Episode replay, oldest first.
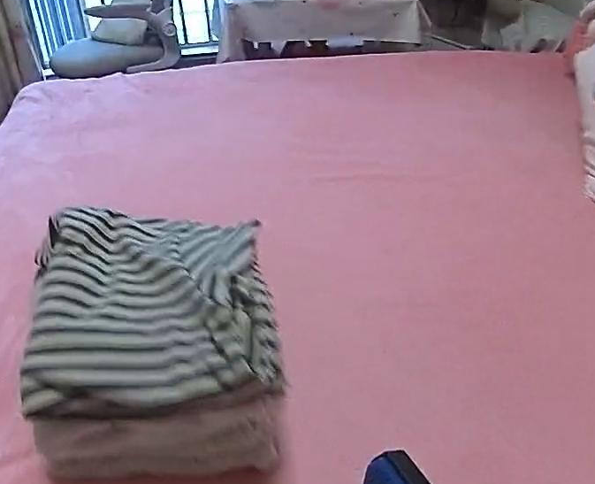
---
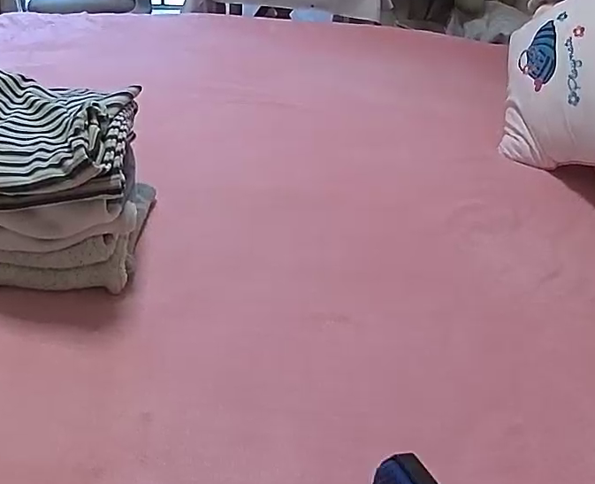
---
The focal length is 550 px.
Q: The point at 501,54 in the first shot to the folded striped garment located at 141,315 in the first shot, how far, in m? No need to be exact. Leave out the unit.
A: 1.5
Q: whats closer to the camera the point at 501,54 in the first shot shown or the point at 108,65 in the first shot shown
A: point at 501,54 in the first shot shown
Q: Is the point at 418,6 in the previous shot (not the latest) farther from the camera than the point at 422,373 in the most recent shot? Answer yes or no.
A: Yes.
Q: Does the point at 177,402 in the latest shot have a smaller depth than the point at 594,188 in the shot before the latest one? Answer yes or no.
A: Yes.
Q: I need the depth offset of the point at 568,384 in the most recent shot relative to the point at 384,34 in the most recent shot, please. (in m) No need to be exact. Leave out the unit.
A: -1.0
